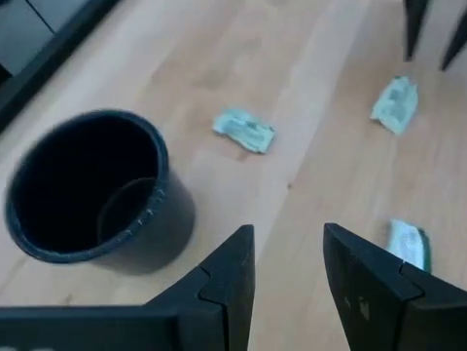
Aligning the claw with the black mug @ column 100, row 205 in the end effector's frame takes 14.5 centimetres to the left and 5.8 centimetres down.
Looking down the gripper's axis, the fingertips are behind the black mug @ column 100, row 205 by 14.8 centimetres.
